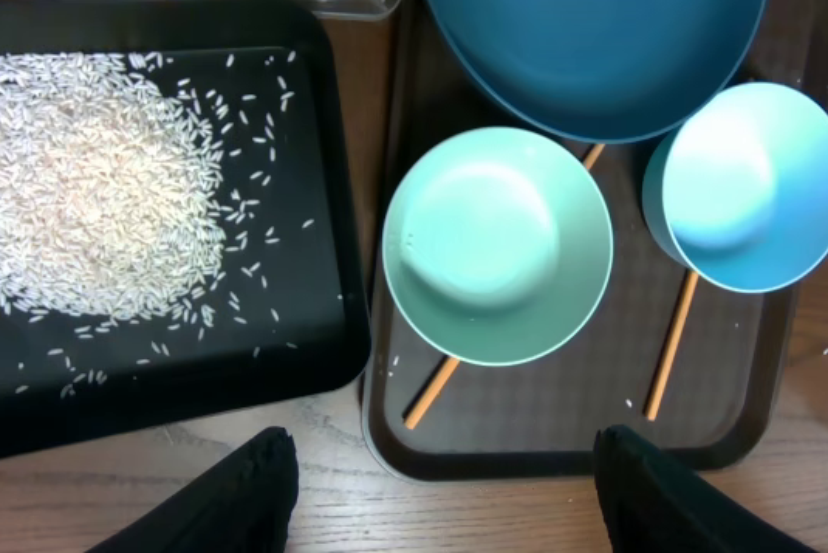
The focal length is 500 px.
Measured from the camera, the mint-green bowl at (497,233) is 11.7 in away.
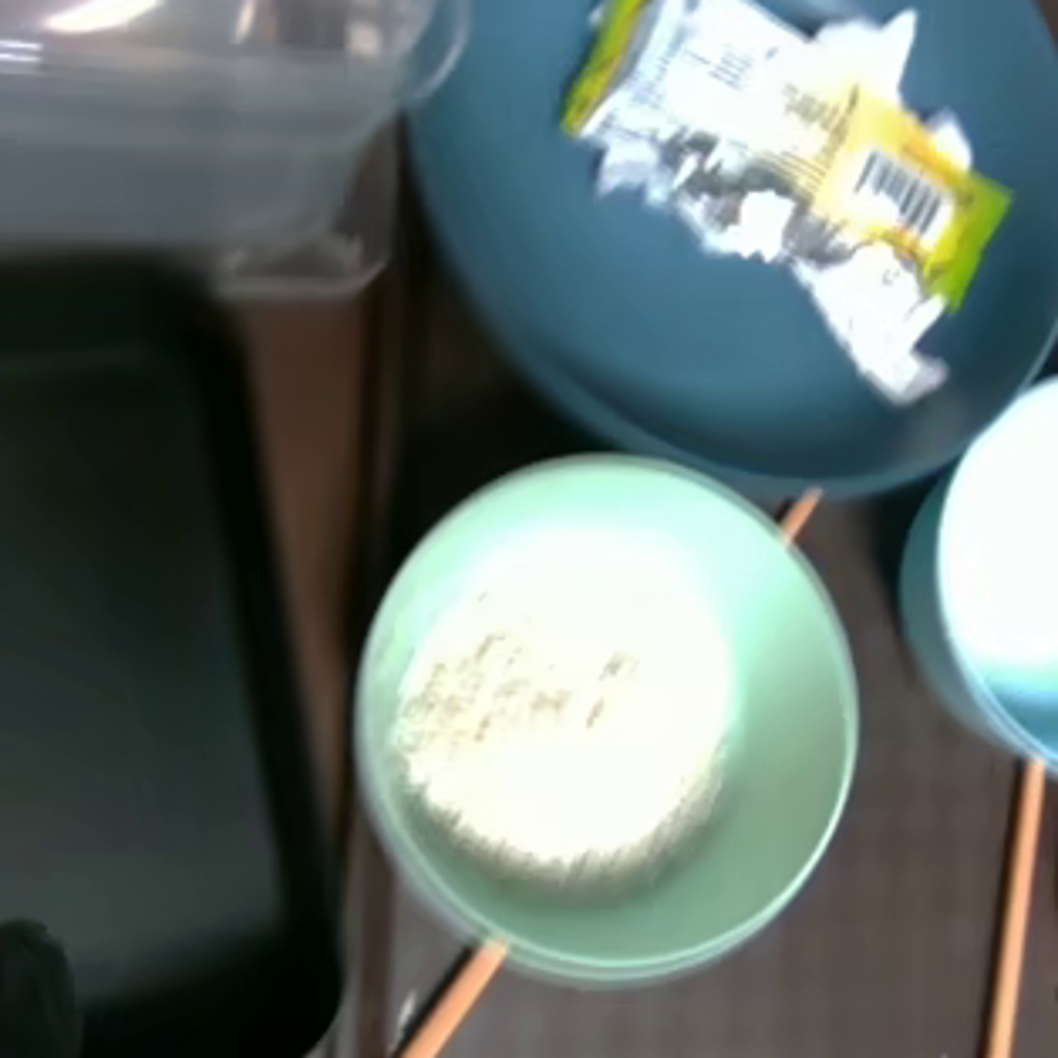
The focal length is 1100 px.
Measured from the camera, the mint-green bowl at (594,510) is 10.9 in away.
